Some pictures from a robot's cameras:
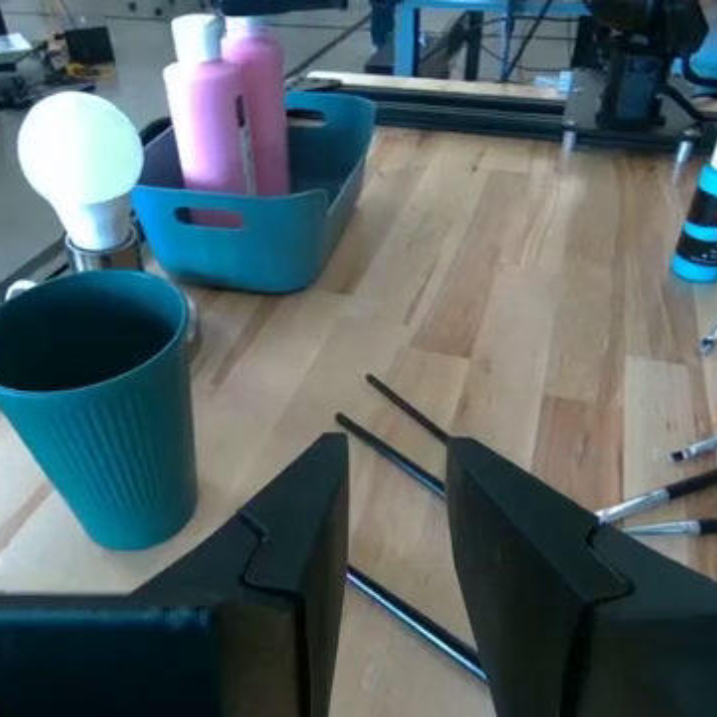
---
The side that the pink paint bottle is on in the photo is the left.
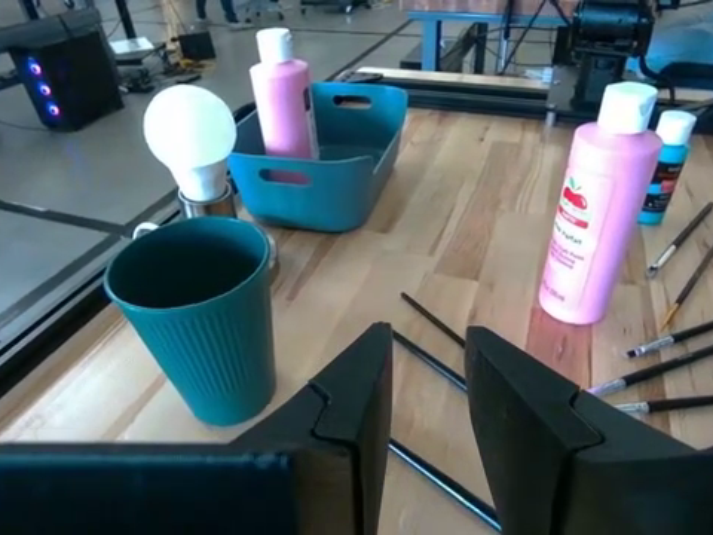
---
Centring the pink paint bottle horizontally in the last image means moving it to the left.
